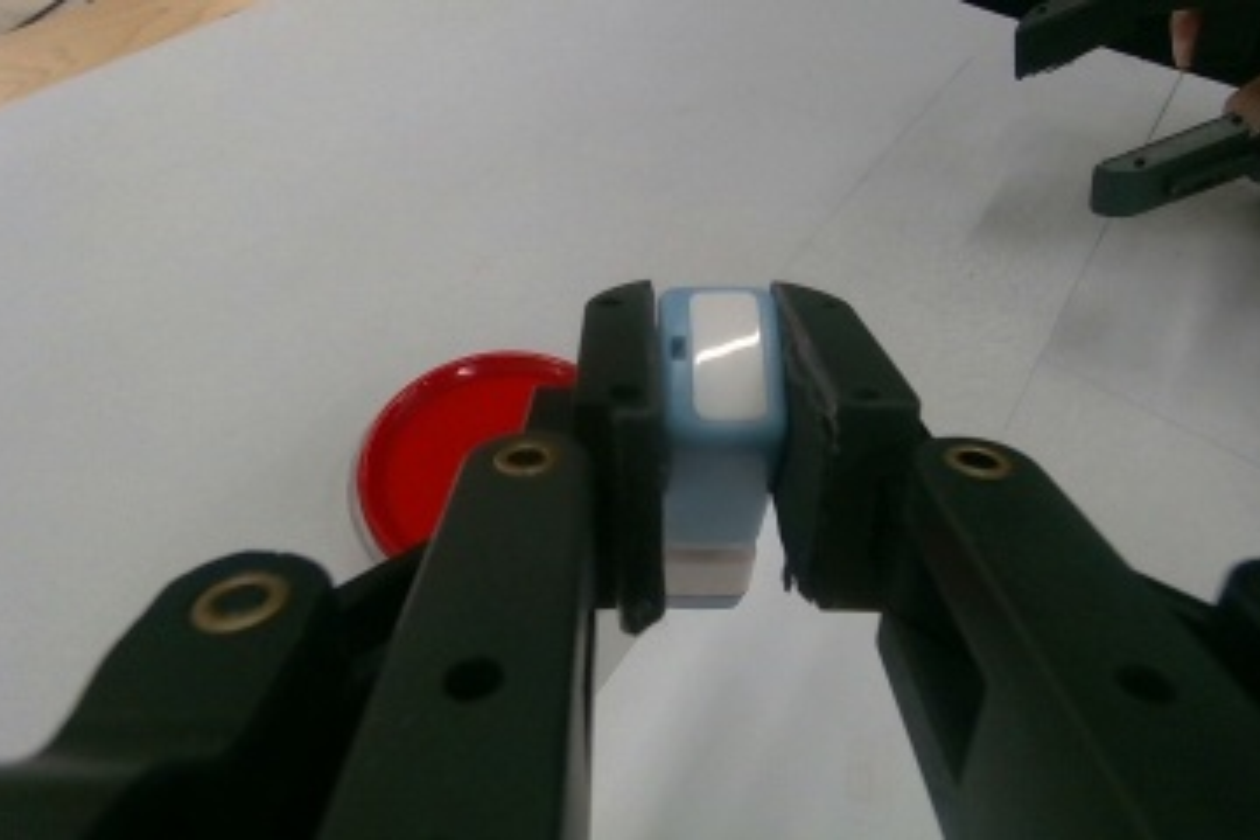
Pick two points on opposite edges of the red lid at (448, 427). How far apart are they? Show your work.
Actual span ≈ 6.2 cm
Edges: (366, 516), (516, 355)
Apparent span = √((516 - 366)² + (516 - 355)²) = 220 px
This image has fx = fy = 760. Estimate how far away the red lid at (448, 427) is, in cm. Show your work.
Distance from the camera = focal length × actual span / apparent span = 760 × 6.2 / 220 = 21.4 cm
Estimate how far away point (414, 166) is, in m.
0.30
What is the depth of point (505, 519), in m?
0.07
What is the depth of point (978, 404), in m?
0.25
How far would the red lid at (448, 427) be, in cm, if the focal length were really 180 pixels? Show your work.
Distance from the camera = focal length × actual span / apparent span = 180 × 6.2 / 220 = 5.1 cm
